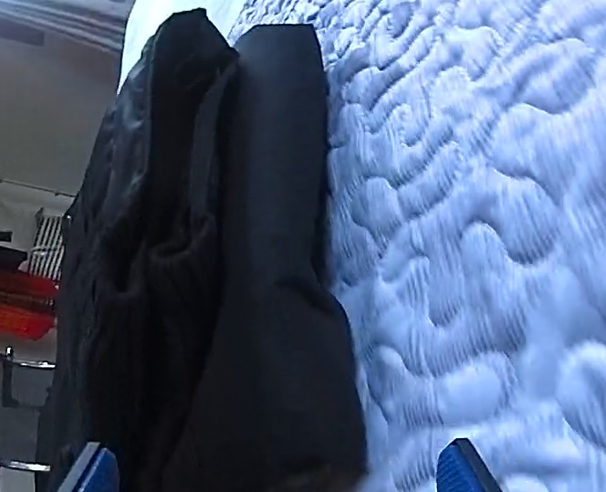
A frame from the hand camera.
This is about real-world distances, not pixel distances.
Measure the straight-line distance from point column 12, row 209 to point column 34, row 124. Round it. It comes to 48 cm.
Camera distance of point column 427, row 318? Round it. Its depth is about 14 cm.
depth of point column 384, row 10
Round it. Maybe 21 cm.
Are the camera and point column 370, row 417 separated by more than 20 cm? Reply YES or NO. NO
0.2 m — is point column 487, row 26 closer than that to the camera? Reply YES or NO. YES
